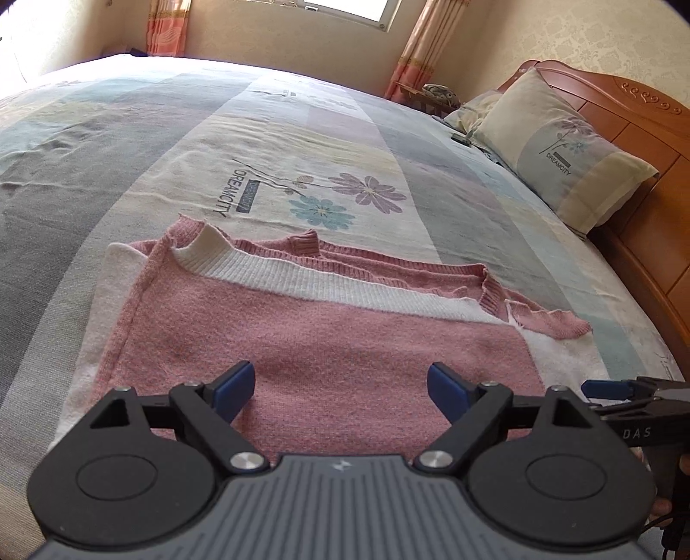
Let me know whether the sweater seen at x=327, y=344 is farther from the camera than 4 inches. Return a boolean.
true
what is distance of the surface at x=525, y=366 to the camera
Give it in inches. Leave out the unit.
9.2
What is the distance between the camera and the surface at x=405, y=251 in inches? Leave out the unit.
13.6
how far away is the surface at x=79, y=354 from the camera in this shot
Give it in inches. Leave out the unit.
5.2
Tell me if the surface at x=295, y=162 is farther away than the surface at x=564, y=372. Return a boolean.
true
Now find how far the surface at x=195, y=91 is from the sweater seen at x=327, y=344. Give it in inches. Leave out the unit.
28.1
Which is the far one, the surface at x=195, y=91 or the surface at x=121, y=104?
surface at x=195, y=91
